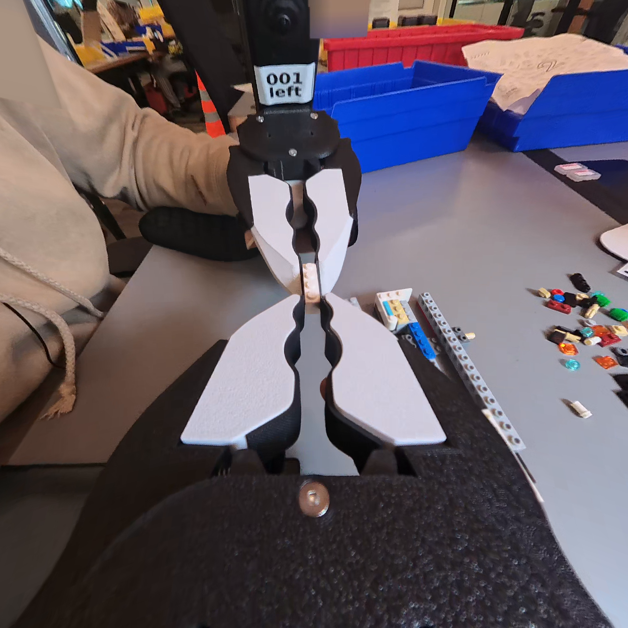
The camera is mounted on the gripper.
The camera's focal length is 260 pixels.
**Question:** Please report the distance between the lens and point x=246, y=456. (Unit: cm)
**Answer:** 6 cm

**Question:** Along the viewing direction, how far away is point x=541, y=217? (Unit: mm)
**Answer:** 324 mm

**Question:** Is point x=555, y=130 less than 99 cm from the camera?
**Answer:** yes

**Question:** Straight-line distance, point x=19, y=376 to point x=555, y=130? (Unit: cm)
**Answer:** 73 cm

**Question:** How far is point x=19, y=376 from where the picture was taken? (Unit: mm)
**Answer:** 183 mm

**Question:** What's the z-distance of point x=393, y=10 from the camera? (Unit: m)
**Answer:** 1.02 m

